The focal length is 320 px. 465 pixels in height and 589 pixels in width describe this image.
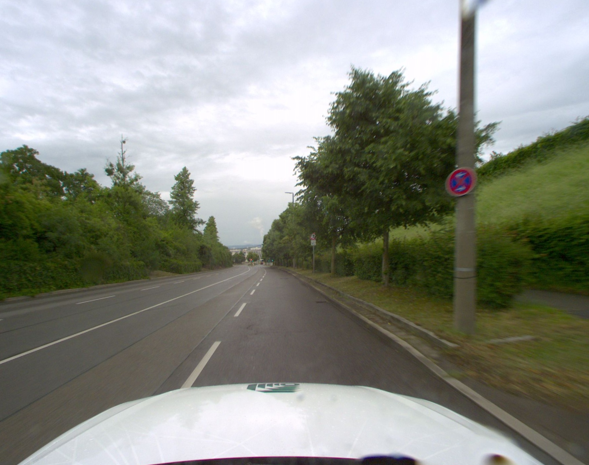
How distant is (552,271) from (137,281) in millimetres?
24755

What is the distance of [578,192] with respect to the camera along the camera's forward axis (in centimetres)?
1347

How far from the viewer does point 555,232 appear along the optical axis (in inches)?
370

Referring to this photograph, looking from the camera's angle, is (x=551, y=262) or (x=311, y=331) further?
(x=551, y=262)

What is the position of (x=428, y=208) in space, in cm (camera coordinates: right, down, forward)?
(391, -66, 1000)

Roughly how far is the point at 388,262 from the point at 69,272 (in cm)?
1684

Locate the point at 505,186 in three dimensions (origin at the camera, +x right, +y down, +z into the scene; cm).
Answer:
(1339, -283, 2217)

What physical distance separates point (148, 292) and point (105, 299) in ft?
9.99

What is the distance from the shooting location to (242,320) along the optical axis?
7976mm

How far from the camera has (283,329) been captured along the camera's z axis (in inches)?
277

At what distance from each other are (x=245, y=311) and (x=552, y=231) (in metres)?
8.86

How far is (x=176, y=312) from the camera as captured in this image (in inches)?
369

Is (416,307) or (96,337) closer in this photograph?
(96,337)

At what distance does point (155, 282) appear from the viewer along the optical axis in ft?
77.3

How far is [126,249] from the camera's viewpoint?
23583 millimetres

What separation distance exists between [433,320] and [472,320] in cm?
63

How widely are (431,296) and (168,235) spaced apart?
120ft

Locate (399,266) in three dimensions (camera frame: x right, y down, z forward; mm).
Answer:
(3652, 1217, 11631)

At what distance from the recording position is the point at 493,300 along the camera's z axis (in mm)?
6627

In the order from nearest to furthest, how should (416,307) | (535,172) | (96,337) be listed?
(96,337) → (416,307) → (535,172)

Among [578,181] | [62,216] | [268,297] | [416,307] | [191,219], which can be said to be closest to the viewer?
[416,307]

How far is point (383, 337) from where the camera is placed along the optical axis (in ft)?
20.2

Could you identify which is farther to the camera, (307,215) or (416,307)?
(307,215)
